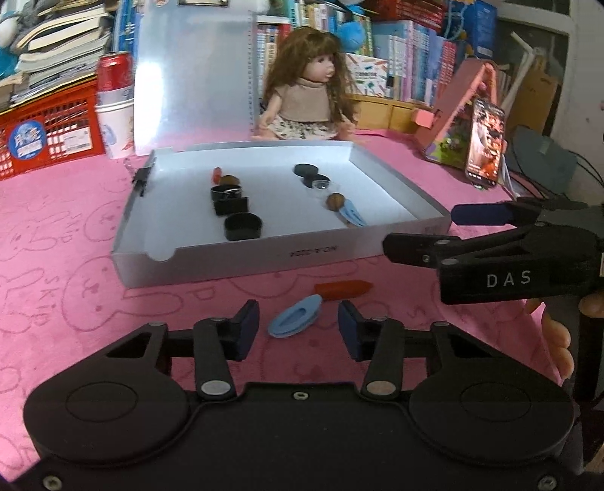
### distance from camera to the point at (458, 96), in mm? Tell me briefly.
In this image, the depth of the point at (458, 96) is roughly 445 mm.

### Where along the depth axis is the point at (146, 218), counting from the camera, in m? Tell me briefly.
Seen from the camera, the point at (146, 218) lies at a depth of 0.248 m.

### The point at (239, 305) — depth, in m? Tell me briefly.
The point at (239, 305) is at a depth of 0.188 m.

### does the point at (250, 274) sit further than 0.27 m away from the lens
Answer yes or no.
no

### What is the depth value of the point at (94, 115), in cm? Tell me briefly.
In camera coordinates, the point at (94, 115) has a depth of 37.3 cm.

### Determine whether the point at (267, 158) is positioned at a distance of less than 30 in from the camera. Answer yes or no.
yes

